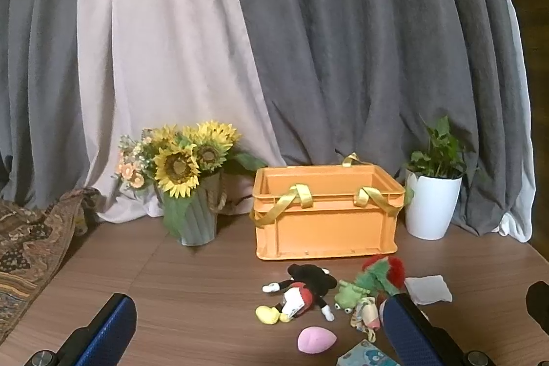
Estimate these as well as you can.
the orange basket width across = 29.0 cm
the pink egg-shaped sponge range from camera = 36.5 cm
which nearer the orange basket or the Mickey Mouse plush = The Mickey Mouse plush
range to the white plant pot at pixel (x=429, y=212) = 58.1 cm
